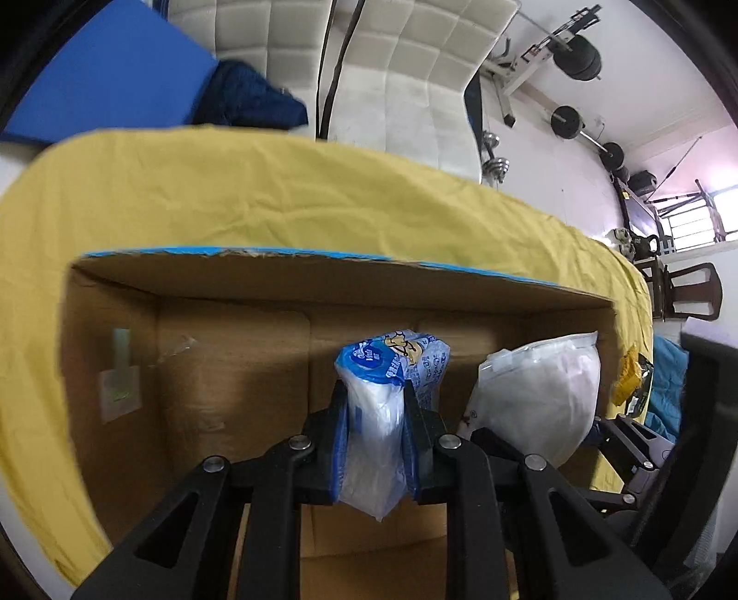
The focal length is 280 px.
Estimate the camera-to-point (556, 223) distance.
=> 11.8 in
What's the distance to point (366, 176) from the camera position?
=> 8.5 in
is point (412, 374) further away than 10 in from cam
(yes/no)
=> no
